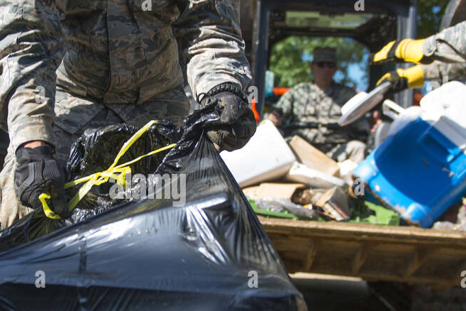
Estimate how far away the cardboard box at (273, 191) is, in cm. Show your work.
Endpoints: (243, 189), (304, 188)
Real span ≈ 35.6 cm
Span in pixels = √((304 − 243)² + (189 − 188)²) = 61 px
Focal length ≈ 760 px
Depth = focal length × real span / span in pixels = 760 × 35.6 / 61 = 443.5 cm
